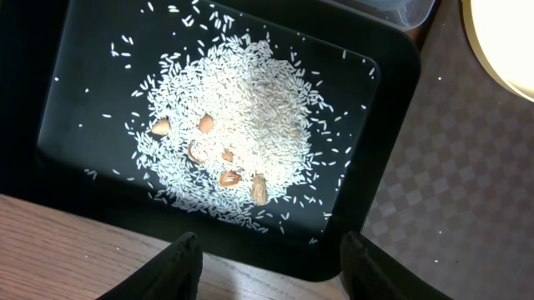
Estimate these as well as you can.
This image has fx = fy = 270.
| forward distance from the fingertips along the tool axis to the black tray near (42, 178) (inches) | 4.3 |
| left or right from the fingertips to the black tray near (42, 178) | left |
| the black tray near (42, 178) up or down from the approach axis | down |
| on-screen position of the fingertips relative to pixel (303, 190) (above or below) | below |
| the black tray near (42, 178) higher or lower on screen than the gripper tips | higher |
